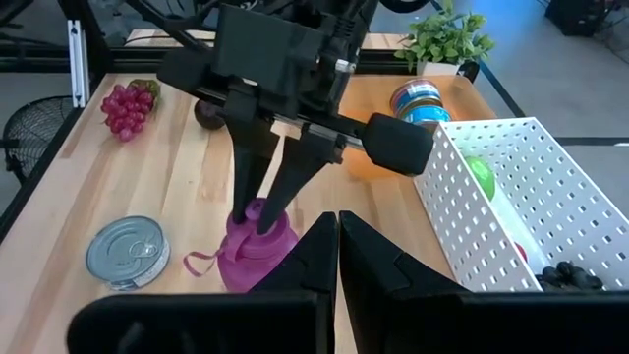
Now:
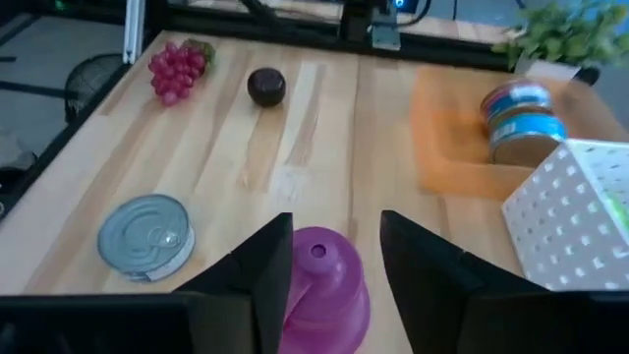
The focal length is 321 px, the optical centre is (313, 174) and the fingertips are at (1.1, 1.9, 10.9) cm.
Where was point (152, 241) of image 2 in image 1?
[134, 254]
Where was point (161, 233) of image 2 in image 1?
[141, 246]
